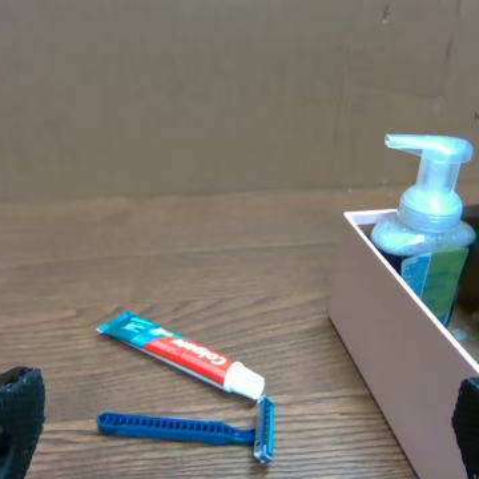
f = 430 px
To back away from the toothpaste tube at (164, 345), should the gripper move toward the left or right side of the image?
right
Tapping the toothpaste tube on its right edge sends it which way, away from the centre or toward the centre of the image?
away from the centre
